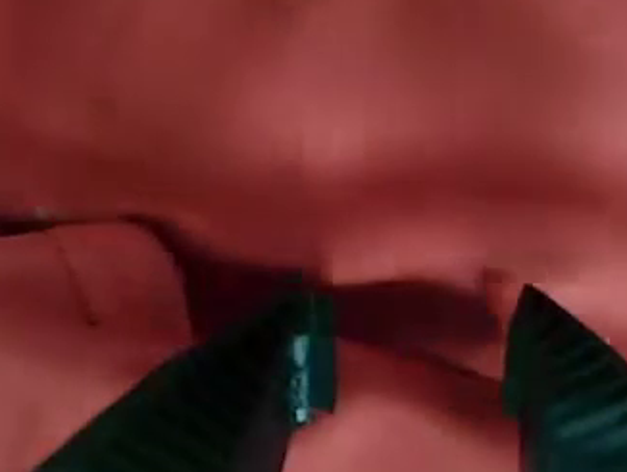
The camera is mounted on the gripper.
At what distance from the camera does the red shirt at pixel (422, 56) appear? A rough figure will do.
It's about 12 centimetres away.
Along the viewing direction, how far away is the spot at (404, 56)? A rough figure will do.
The spot at (404, 56) sits about 12 centimetres away.
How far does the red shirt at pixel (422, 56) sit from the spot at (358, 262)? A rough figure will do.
Somewhere around 3 centimetres.
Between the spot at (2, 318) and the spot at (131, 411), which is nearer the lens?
It's the spot at (131, 411).
